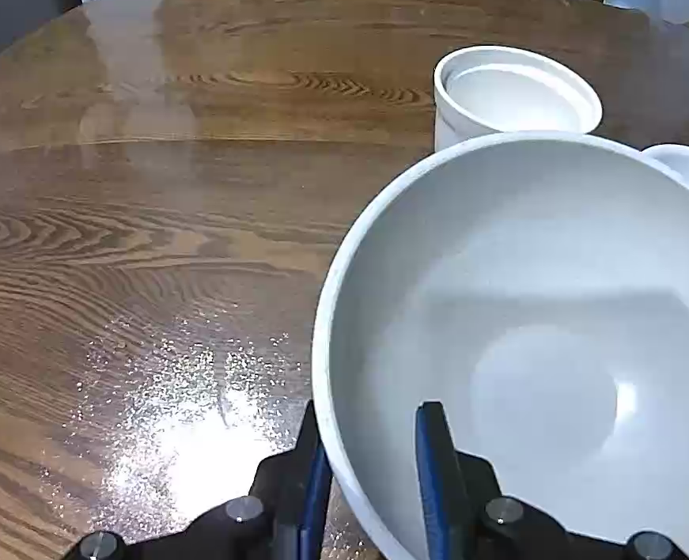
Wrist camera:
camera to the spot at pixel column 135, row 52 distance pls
Roughly 0.383 m from the viewpoint.
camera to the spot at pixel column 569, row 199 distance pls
Roughly 0.147 m from the viewpoint.
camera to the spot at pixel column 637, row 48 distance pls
Roughly 0.382 m from the viewpoint.
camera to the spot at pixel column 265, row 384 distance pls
Roughly 0.198 m from the viewpoint.
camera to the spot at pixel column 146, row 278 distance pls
Roughly 0.233 m from the viewpoint.
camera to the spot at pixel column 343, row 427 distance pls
Roughly 0.107 m from the viewpoint.
